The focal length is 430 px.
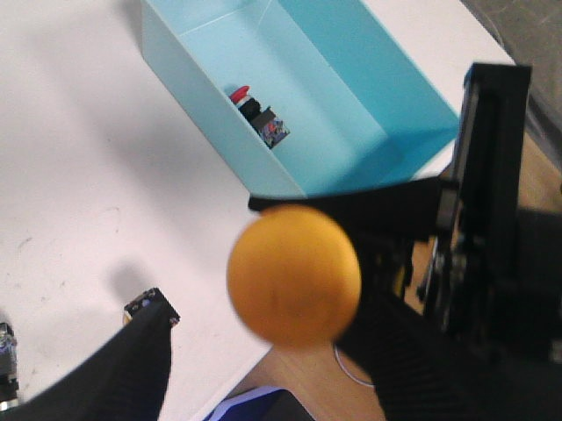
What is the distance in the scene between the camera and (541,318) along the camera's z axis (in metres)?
0.13

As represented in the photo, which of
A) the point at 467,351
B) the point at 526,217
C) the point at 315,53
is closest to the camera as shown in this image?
the point at 467,351

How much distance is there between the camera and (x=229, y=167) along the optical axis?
49.0cm

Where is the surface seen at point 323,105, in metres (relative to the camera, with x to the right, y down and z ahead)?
(0.055, -0.113, 0.561)

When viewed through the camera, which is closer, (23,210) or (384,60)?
(23,210)

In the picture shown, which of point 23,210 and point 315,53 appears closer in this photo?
point 23,210

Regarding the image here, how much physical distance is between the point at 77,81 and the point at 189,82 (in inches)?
4.64

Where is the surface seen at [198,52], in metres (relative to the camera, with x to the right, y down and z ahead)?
(-0.097, -0.166, 0.513)

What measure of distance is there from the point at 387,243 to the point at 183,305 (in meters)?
0.33

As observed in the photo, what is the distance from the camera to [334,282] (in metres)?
0.15

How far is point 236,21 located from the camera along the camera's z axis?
0.55 m

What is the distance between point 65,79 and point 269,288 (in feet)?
1.29

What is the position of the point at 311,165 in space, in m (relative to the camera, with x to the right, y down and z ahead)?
(0.037, -0.034, 0.528)

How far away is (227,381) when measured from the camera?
426mm

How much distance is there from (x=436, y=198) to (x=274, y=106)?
1.332ft

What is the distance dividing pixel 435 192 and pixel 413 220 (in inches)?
0.52

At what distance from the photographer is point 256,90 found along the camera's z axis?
0.53 metres

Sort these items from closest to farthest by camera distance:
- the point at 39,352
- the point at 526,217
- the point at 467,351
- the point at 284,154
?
the point at 467,351 < the point at 526,217 < the point at 39,352 < the point at 284,154

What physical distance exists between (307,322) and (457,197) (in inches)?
2.68

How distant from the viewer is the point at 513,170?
143 mm

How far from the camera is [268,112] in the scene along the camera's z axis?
19.49 inches

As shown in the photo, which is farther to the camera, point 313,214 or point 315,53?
point 315,53

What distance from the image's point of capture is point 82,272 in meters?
0.40
